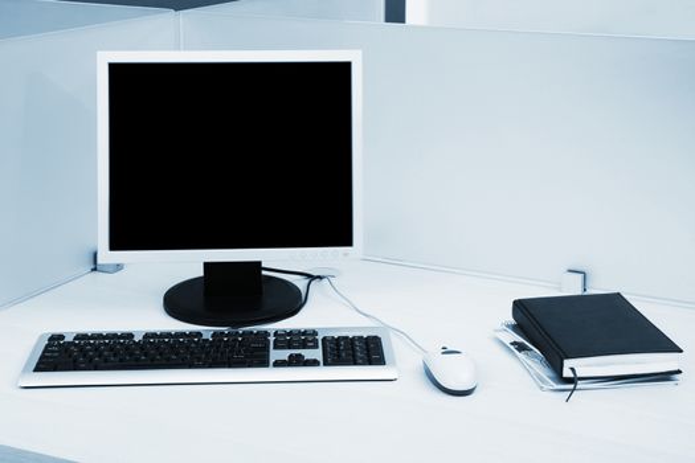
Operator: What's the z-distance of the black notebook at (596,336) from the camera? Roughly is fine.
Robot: It's 1.4 m away.
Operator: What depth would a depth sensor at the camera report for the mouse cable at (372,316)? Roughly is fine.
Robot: 1.6 m or so.
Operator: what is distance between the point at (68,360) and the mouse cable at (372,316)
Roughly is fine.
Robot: They're about 0.4 m apart.
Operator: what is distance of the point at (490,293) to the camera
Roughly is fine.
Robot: About 1.7 m from the camera.
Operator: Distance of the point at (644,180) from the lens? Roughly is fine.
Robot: Maybe 1.6 m.
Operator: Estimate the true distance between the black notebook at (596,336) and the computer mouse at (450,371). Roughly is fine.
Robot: Close to 0.2 m.
